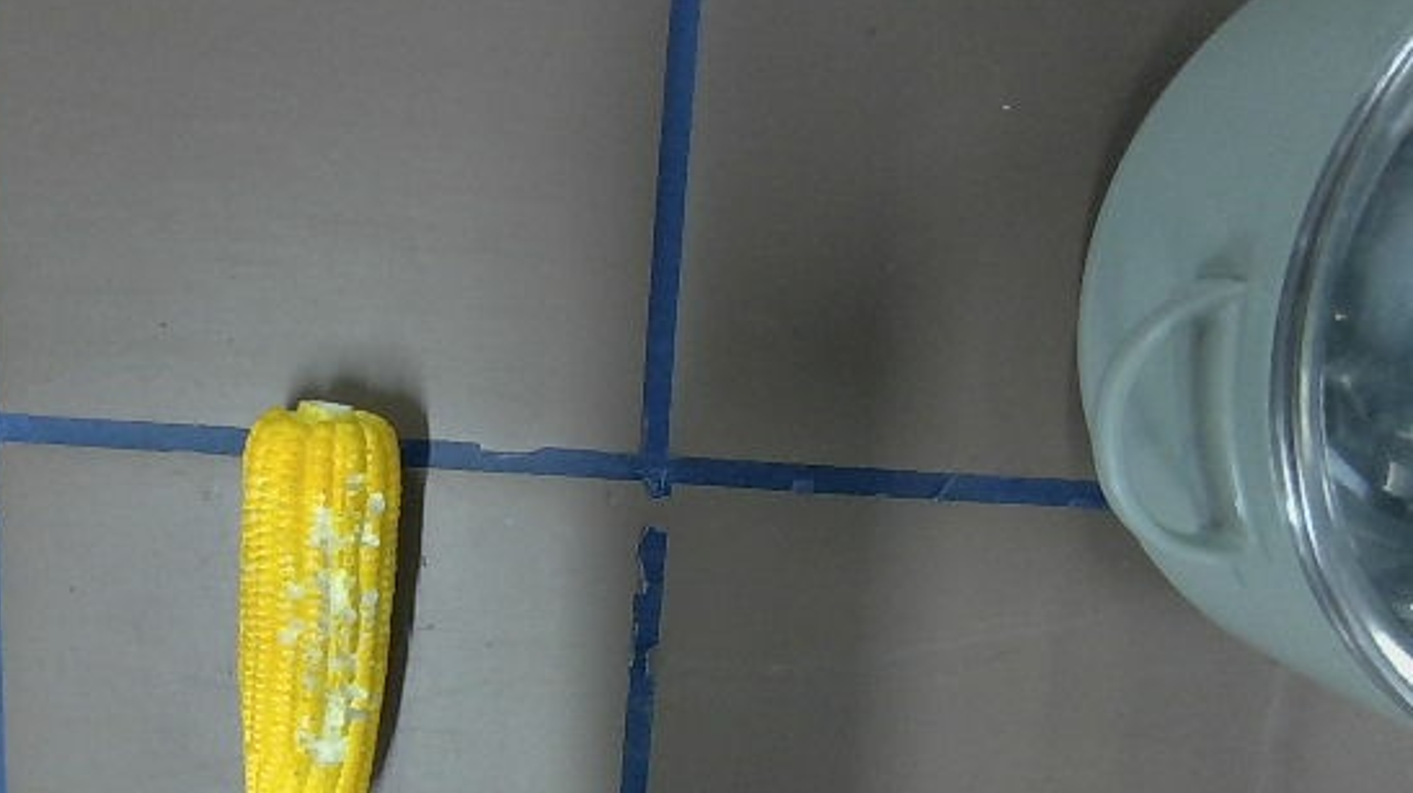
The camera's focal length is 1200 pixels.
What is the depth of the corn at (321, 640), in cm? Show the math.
True size ≈ 4.8 cm
Endpoints: (239, 637), (386, 643)
Size in the image = √((386 − 239)² + (643 − 637)²) = 147 px
Depth = focal length × true size ÷ size in the image = 1200 × 4.8 ÷ 147 = 39.2 cm
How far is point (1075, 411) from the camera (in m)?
0.42
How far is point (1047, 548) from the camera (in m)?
0.43
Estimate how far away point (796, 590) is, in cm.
43.4
